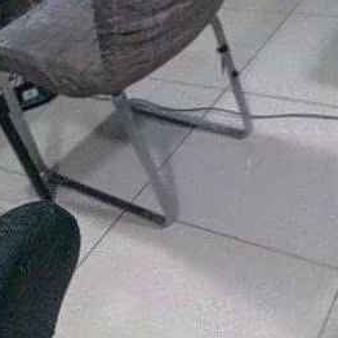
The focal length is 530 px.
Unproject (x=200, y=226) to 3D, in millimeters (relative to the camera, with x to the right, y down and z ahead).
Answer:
(75, 135, 1217)

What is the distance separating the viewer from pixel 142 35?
3.178 ft

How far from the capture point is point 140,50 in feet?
3.229

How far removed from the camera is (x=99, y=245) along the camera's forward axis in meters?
1.241

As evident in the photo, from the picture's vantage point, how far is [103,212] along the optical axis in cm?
132.7

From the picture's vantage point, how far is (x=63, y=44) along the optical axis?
1.090 metres

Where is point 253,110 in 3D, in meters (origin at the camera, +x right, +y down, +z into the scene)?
(0.245, -0.167, 1.510)

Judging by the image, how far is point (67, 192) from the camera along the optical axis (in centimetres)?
140.9

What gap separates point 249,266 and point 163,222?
9.63 inches

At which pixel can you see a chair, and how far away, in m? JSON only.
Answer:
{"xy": [130, 1], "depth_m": 0.916}

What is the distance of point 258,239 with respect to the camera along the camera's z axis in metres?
1.153

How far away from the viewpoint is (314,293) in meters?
1.021
